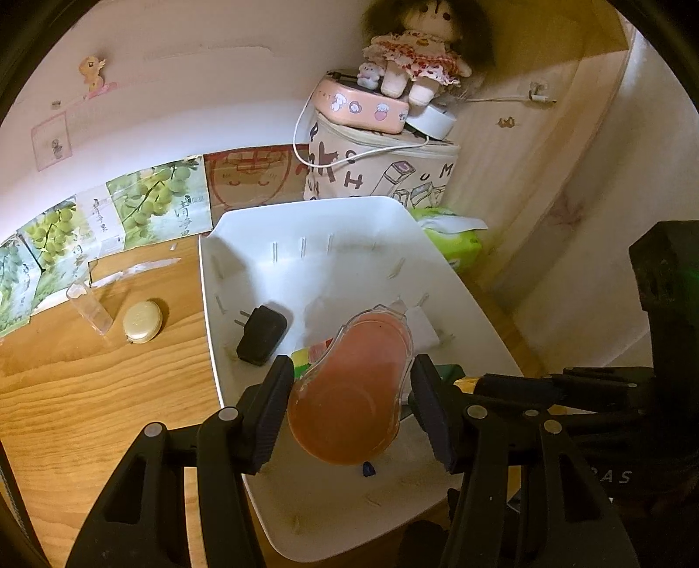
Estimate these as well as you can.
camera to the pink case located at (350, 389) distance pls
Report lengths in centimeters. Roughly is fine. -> 10 centimeters
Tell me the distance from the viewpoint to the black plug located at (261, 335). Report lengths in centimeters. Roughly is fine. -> 25 centimeters
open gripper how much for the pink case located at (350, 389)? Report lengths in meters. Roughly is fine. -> 0.04 meters
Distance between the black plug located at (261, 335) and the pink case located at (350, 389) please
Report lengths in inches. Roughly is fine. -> 7 inches
